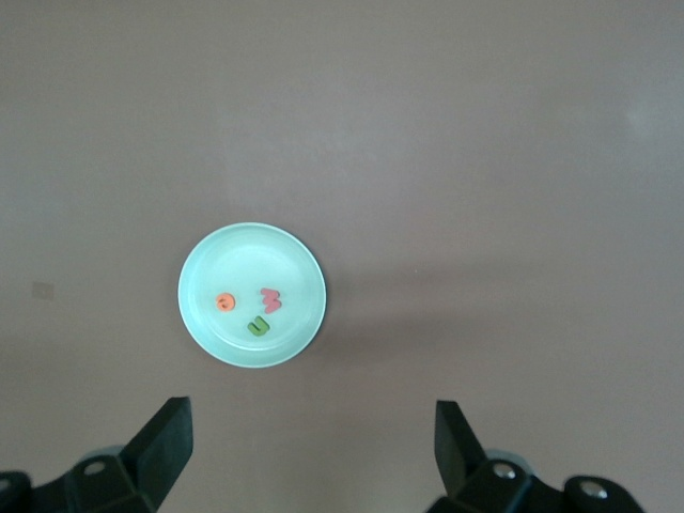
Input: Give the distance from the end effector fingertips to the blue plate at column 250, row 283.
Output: 42.6 centimeters from the fingertips.
